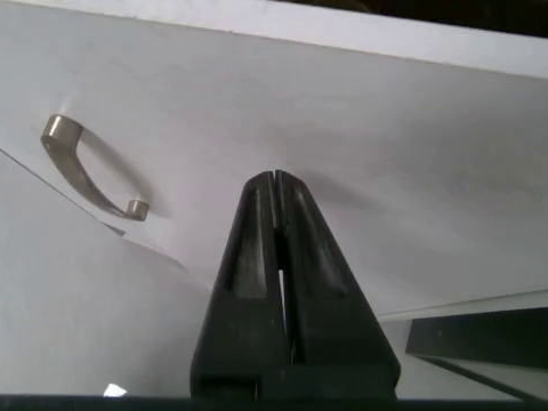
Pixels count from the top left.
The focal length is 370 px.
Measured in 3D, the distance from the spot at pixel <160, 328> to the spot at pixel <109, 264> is 21 cm.
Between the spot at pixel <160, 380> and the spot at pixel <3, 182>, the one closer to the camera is the spot at pixel <160, 380>.
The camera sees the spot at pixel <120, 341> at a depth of 87 cm.
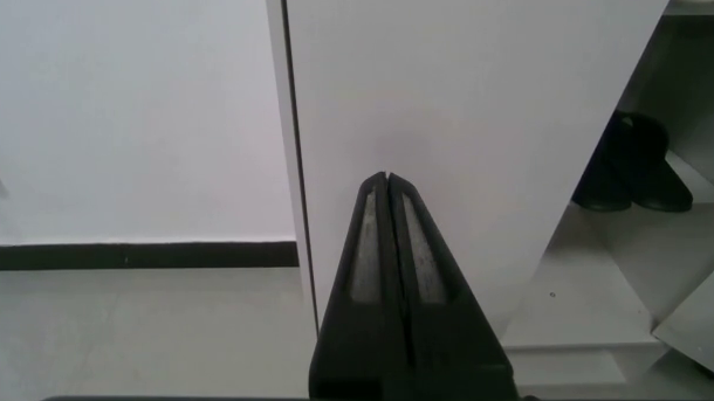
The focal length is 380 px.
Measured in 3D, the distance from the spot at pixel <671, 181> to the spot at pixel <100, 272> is 103 cm.
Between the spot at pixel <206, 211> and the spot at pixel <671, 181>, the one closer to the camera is the spot at pixel <671, 181>.
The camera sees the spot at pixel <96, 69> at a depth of 57 cm.
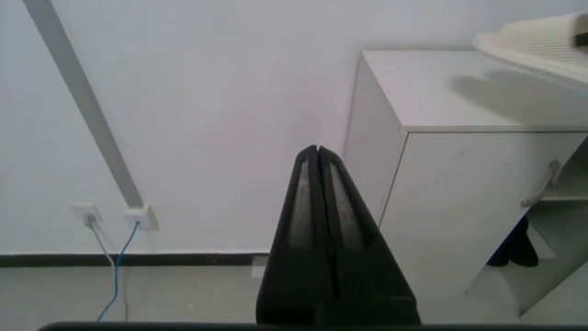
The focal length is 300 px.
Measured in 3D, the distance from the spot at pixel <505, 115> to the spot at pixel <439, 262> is 33 cm.
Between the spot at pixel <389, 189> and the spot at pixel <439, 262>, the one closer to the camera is the spot at pixel <389, 189>.
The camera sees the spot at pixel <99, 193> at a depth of 88 cm.
